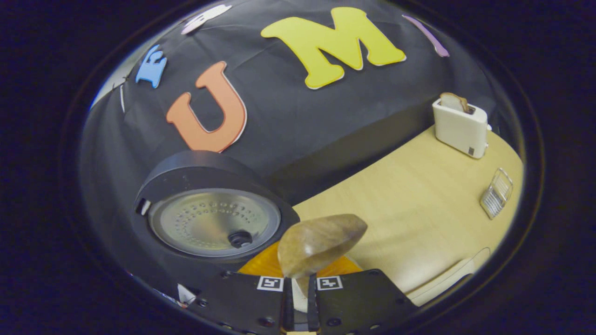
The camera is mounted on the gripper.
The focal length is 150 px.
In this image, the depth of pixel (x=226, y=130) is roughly 421 mm.
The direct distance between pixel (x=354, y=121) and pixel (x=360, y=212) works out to 306 mm.
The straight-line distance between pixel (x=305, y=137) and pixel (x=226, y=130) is 244 mm.
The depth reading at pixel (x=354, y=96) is 355 mm.
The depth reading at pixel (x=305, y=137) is 439 mm.
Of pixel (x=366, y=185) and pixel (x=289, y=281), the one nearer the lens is pixel (x=289, y=281).
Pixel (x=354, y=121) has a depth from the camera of 403 mm.
